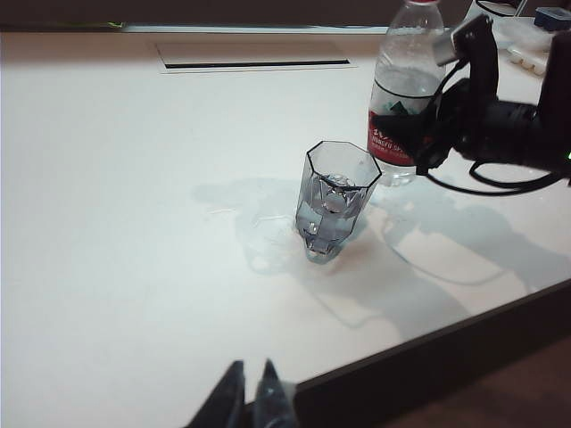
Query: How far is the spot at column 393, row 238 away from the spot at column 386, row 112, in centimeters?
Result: 16.7
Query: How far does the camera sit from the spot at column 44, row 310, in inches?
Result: 14.3
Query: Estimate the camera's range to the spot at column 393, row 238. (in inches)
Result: 20.1
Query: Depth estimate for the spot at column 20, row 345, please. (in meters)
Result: 0.339
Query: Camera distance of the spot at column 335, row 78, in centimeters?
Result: 78.6
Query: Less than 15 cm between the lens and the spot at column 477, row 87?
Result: no
